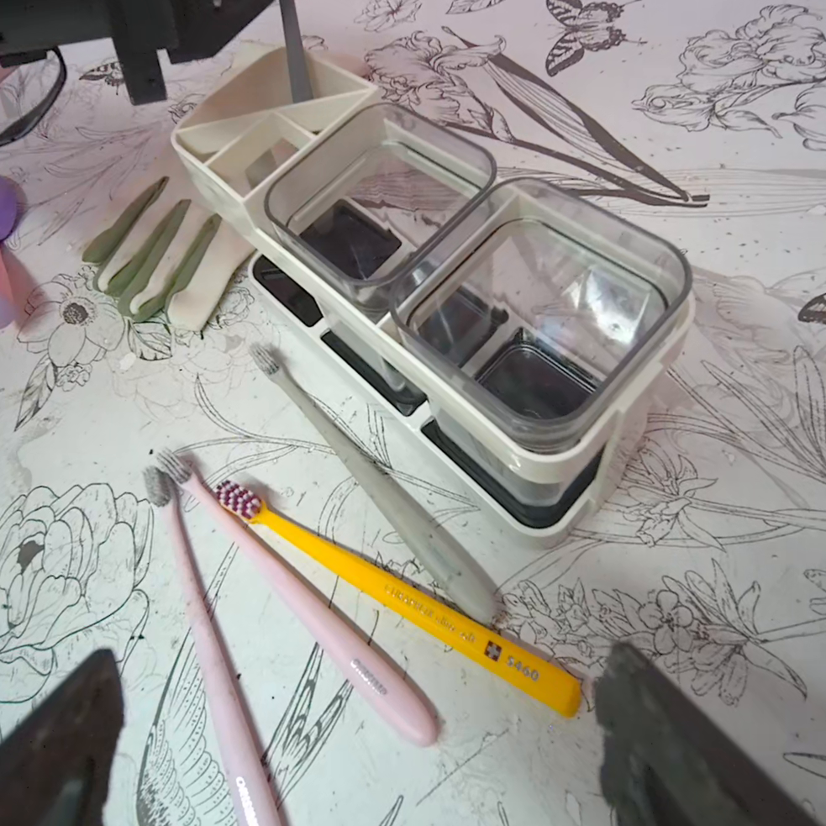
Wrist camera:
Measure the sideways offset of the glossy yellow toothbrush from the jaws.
right: 19 millimetres
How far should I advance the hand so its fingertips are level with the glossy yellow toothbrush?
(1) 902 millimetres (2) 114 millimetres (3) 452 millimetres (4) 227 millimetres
2
